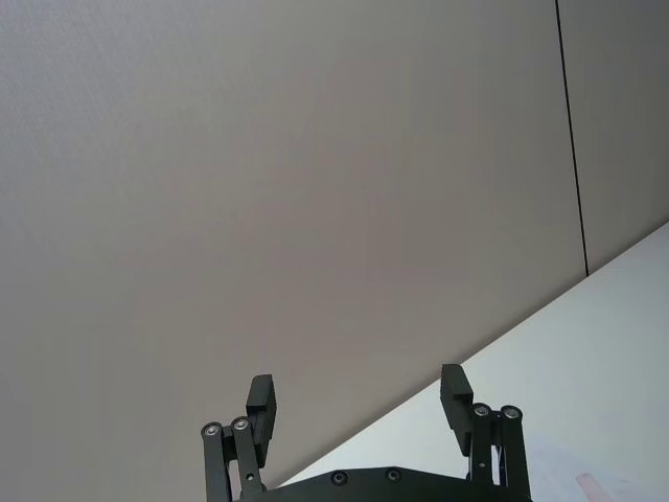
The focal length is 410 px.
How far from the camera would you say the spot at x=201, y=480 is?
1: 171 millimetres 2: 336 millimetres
2
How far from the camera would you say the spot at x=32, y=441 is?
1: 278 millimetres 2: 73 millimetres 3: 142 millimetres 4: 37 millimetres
1
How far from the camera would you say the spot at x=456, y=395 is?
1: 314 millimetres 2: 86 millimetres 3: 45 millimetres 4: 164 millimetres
4
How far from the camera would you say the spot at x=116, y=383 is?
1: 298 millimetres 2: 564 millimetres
1
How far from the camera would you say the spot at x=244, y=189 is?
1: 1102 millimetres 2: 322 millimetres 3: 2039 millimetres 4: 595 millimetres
2
